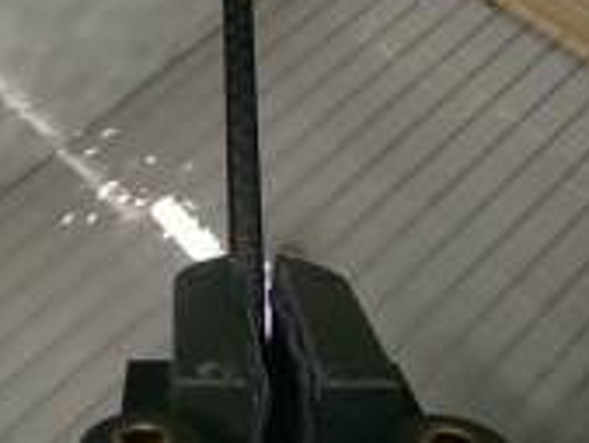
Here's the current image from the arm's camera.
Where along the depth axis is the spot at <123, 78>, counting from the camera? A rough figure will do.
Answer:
Close to 23 centimeters.
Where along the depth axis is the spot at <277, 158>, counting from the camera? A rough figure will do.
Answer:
Close to 22 centimeters.
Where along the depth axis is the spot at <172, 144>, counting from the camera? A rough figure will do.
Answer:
Close to 22 centimeters.
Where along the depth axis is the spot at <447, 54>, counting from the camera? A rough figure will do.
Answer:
Close to 25 centimeters.
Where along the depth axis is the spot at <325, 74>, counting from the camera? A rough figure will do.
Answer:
Close to 24 centimeters.
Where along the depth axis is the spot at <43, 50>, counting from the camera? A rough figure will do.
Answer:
Close to 19 centimeters.
